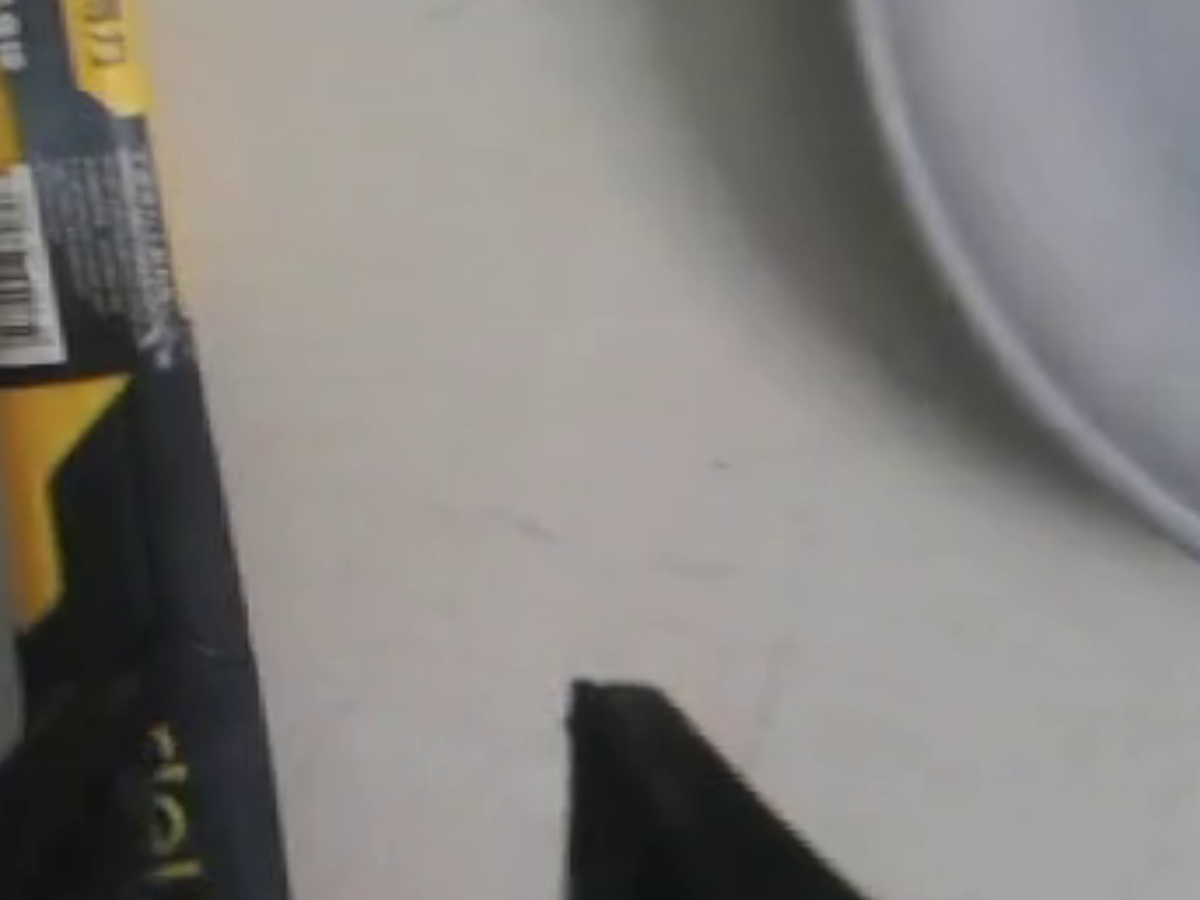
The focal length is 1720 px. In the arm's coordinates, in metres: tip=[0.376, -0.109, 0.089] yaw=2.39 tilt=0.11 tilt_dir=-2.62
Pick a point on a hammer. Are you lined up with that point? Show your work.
Hammer: at (71, 183)
Where the gripper would land: (343, 389)
Gap right in the picture ≈ -0.032 m
Gap up in the picture ≈ 0.029 m
Picture right, in the arm's axes = (cos(yaw), sin(yaw)) = (cos(2.39), sin(2.39)) = (-0.731, 0.683)
Picture up, in the arm's axes = (-sin(yaw), cos(yaw)) = (-0.683, -0.731)
Move = gap right × picture right + gap up × picture up = -0.032 × (-0.731, 0.683) + 0.029 × (-0.683, -0.731) = (0.004, -0.043) m
New position = tip + move = (0.376, -0.109) + (0.004, -0.043) = (0.380, -0.152) m
Distance to move = √(0.004² + (-0.043)²) = 0.043 m
Lined up (within 0.02 m)? 0.043 ≥ 0.02, so no
